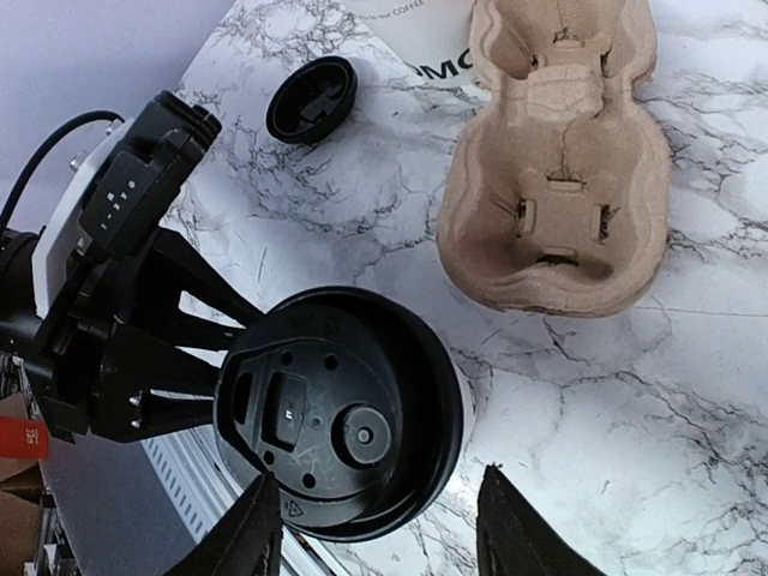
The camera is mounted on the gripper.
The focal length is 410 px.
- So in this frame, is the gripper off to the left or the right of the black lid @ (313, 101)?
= right
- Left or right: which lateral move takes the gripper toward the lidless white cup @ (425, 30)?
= right
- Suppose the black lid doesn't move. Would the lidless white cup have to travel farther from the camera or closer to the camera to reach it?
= farther
